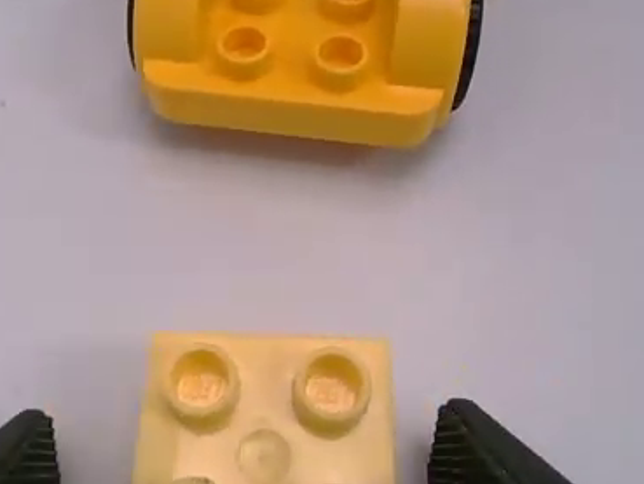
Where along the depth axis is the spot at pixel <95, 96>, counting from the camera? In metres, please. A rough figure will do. Approx. 0.13 m.
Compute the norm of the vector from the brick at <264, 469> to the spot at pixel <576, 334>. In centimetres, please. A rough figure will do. Approx. 6 cm.
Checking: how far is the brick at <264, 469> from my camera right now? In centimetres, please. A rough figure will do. Approx. 8 cm.
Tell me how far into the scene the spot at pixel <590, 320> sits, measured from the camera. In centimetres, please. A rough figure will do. Approx. 12 cm.
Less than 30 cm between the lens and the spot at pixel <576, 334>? Yes.
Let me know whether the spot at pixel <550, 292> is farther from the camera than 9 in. No.
